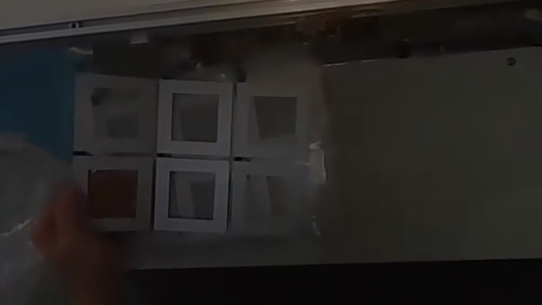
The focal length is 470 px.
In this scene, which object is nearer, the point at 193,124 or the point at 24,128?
the point at 193,124

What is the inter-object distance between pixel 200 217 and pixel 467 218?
301 millimetres

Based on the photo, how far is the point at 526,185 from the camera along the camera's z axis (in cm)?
52.4

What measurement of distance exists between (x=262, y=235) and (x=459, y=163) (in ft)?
0.781

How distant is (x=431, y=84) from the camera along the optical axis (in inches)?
21.43

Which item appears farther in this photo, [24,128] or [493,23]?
[24,128]

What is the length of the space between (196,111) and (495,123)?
0.334 meters

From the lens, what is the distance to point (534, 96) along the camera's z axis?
0.518 meters

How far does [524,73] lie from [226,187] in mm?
352

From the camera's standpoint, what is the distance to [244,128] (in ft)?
1.707

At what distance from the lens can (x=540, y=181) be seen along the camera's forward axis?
522mm

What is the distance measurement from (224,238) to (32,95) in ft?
3.364

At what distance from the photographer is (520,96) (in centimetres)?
52.1

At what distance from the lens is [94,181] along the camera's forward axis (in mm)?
502

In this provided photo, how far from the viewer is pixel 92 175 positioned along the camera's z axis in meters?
0.500

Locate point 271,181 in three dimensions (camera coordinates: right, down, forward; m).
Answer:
(0.000, 0.031, 0.516)

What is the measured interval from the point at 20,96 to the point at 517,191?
1256mm

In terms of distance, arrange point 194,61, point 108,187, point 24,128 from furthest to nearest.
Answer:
point 24,128
point 194,61
point 108,187

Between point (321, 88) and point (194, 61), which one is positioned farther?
point (194, 61)

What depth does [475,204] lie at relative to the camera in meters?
0.530

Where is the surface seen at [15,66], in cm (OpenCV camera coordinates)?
(-69.6, -23.4, 128.7)

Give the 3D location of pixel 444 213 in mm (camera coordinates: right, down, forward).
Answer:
(198, 70, 539)

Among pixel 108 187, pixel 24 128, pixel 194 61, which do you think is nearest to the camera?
pixel 108 187
